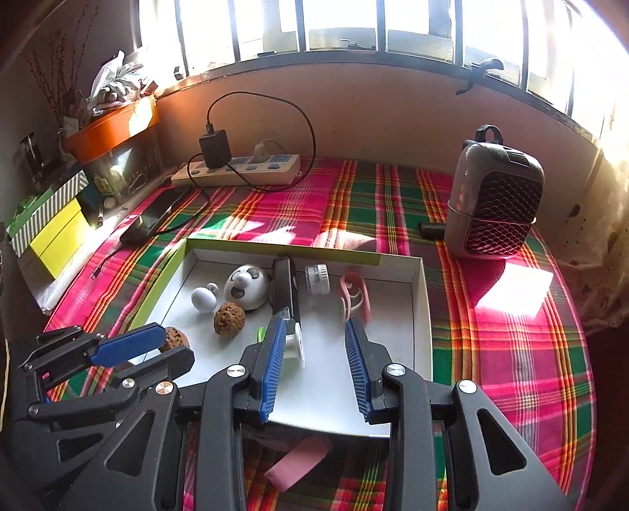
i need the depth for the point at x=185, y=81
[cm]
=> Approximately 37.7 cm.
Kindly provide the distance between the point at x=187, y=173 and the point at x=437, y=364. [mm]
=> Approximately 492 mm.
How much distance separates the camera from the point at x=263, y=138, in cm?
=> Approximately 44.7 cm.
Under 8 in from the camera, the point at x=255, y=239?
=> No.
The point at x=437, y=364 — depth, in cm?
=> Approximately 16.5 cm.
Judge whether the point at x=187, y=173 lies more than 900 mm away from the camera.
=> No.
